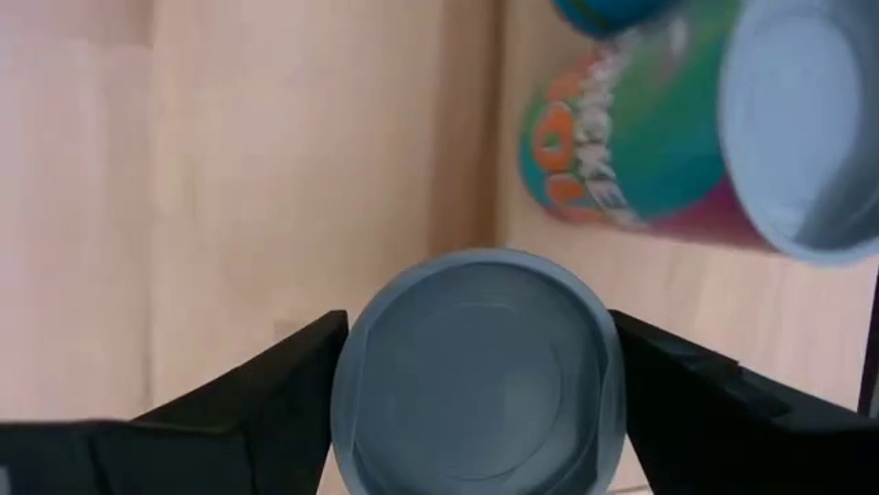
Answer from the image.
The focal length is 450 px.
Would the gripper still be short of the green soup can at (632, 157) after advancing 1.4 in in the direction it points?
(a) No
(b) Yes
(a)

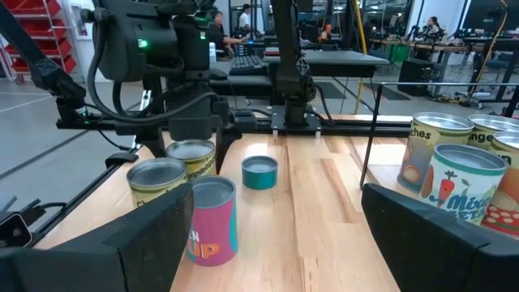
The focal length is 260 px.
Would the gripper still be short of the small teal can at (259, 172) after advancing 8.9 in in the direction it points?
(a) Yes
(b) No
(a)

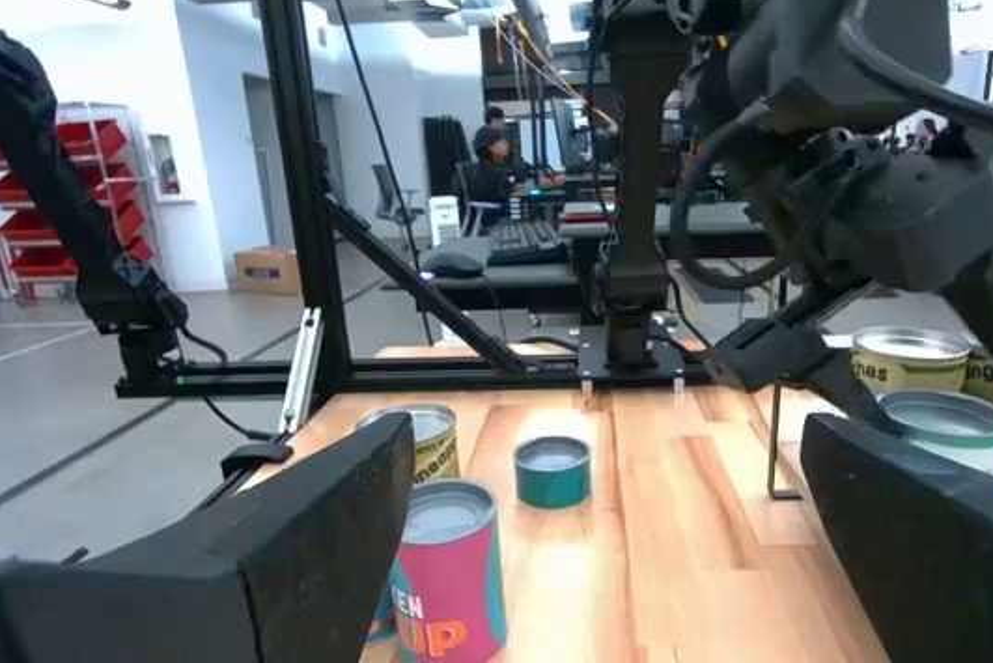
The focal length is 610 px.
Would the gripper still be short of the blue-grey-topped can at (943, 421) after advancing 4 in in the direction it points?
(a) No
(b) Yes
(b)

